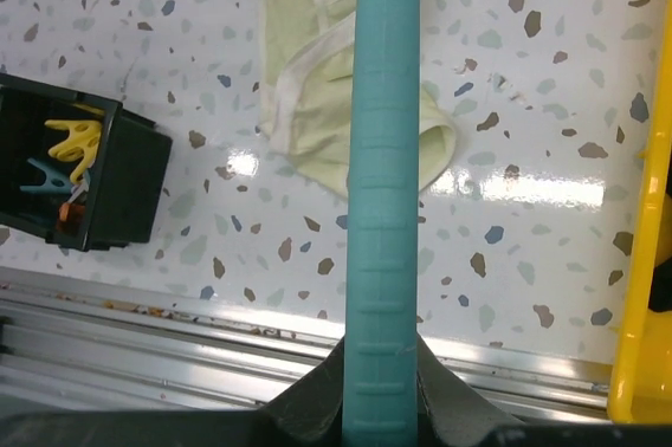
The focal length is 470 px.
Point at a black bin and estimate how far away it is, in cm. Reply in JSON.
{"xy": [114, 215], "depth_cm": 38.0}
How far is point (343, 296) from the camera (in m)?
0.392
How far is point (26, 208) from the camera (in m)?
0.448
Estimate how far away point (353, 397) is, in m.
0.069
